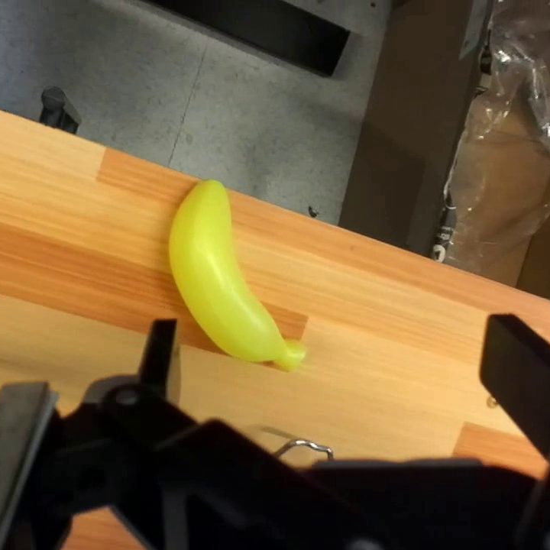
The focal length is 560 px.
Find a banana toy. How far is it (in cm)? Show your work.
Location: (233, 318)
Edge pixels: (183, 202), (262, 361)
Apparent size = sqrt((262 - 183)**2 + (361 - 202)**2) = 178 px
Real size ~ 8.0 cm
Distance from the camera = focal length * real size / apparent size = 560 * 8.0 / 178 = 25.2 cm
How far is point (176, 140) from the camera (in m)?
0.79
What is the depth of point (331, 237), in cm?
27.3
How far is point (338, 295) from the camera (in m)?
0.28
